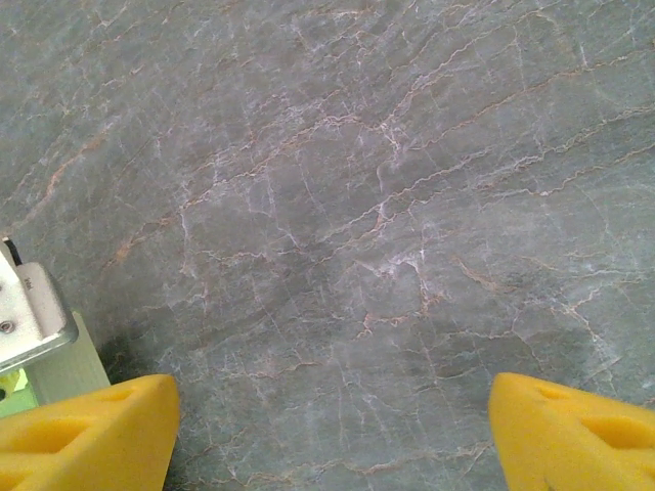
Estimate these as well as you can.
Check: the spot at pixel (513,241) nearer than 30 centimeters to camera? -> Yes
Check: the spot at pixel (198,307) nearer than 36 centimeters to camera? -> Yes
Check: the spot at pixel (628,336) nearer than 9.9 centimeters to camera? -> No
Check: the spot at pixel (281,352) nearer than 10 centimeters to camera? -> No
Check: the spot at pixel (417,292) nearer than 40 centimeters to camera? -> Yes
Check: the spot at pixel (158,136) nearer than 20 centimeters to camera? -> No
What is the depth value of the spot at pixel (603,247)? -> Estimated at 16.5 centimeters.
